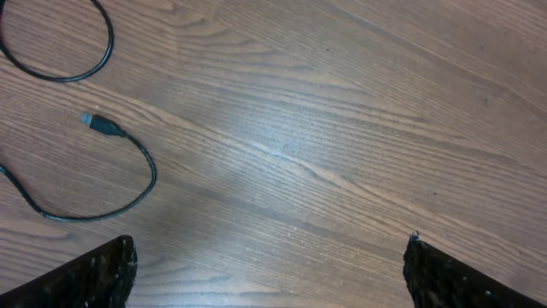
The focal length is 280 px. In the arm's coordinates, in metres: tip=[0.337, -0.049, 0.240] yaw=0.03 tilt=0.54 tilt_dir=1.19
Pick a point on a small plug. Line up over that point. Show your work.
Small plug: pixel (96, 121)
Spot straight below the gripper: (225, 188)
Gap right in the picture: about -0.140 m
Gap up in the picture: about 0.075 m
Picture right, in the arm's axes = (cos(yaw), sin(yaw)) = (cos(0.03), sin(0.03)) = (1.000, 0.030)
Picture up, in the arm's axes = (-sin(yaw), cos(yaw)) = (-0.030, 1.000)
Move = gap right * picture right + gap up * picture up = -0.140 * (1.000, 0.030) + 0.075 * (-0.030, 1.000) = (-0.142, 0.071) m
Target = tip + move = (0.337, -0.049) + (-0.142, 0.071) = (0.195, 0.022) m
Distance to move = sqrt((-0.142)^2 + 0.071^2) = 0.159 m
Lined up before moving (within 0.02 m)? 0.159 >= 0.02, so no
